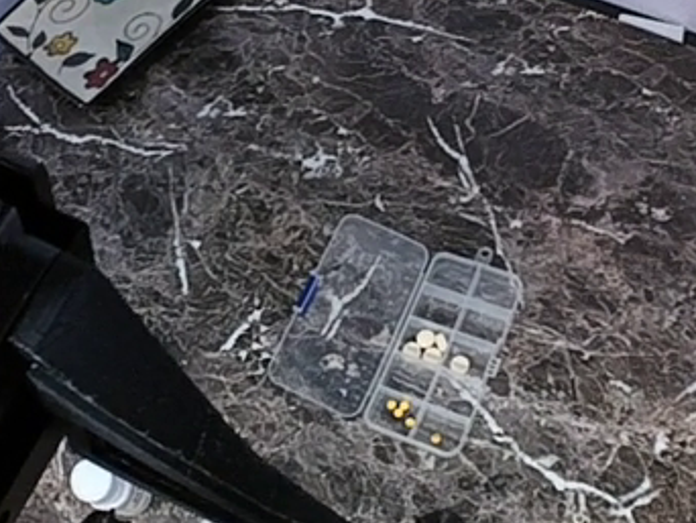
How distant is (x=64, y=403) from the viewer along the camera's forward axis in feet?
0.346

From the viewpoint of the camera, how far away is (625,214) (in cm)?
48.0

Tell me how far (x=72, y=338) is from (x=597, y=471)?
0.384 m

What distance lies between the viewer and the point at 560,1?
57.2cm

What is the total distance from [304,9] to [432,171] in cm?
21.6

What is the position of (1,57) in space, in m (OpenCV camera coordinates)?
(-0.370, -0.215, 0.660)

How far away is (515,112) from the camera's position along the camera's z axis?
0.530m

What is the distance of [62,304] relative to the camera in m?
0.107

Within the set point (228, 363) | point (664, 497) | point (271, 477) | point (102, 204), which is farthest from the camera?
point (102, 204)

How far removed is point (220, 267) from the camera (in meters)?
0.512

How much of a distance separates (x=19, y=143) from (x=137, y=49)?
144mm

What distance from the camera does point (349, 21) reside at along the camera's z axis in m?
0.598

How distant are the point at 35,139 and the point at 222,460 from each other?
1.887 feet

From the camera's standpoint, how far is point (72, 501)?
17.56 inches

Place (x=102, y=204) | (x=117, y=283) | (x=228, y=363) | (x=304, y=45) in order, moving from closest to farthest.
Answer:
(x=228, y=363) < (x=117, y=283) < (x=102, y=204) < (x=304, y=45)

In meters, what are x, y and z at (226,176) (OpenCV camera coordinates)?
(-0.096, -0.068, 0.546)

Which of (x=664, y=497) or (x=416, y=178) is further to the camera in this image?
(x=416, y=178)

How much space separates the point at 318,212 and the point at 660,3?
360 mm

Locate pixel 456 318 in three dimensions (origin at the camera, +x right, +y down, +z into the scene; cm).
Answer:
(7.1, 3.7, 45.2)

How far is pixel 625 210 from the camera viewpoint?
48.1 centimetres

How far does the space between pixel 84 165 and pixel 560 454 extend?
0.446 meters

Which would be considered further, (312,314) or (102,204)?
(102,204)

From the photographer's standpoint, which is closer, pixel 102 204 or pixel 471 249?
pixel 471 249
